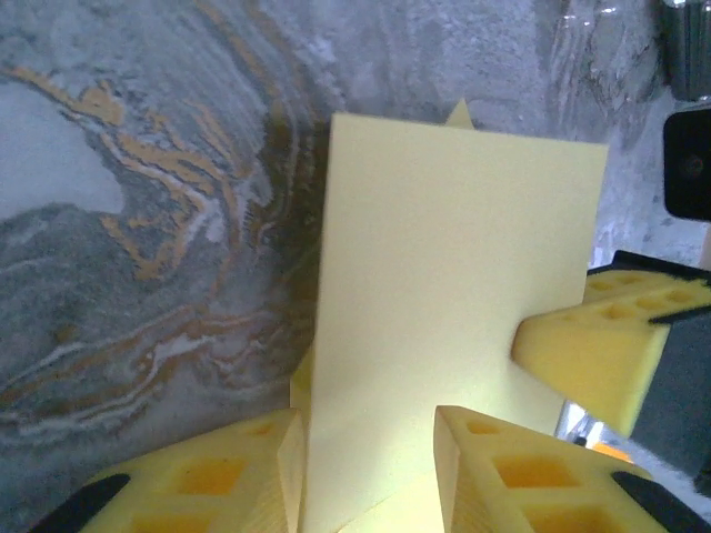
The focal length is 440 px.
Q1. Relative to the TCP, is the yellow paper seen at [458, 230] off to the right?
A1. yes

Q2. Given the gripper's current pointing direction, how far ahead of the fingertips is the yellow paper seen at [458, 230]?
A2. Close to 3.0 centimeters.

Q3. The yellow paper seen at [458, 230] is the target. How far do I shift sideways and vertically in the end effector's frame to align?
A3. Move the gripper 2.2 centimeters to the right and 3.5 centimeters up.

